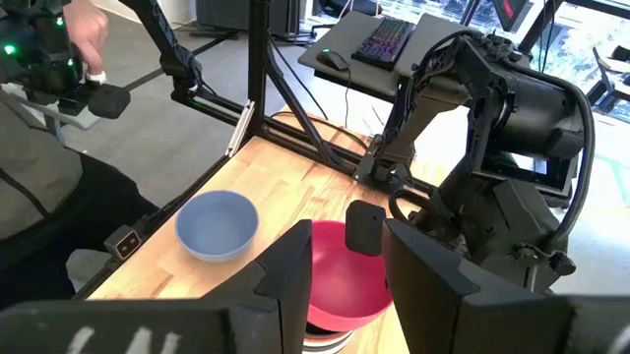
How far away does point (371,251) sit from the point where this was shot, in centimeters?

33

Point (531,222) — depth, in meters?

0.22

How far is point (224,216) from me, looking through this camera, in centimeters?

67

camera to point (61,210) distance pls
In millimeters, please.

823

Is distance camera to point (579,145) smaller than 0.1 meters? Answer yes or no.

No.

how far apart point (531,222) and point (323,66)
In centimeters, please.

99

